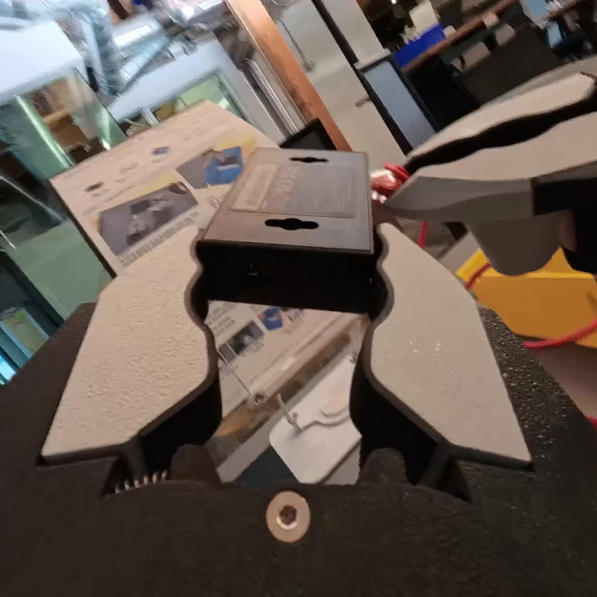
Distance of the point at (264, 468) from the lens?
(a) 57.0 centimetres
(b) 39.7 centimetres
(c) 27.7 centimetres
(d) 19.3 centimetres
a
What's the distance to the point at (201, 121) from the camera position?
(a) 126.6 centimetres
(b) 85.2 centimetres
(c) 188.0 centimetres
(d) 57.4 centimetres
d
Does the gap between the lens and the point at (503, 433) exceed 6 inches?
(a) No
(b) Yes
a
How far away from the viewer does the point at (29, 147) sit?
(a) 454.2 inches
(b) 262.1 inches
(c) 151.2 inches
c
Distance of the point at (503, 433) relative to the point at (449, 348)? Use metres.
0.019 metres.
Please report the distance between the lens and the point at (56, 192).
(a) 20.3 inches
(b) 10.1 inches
a
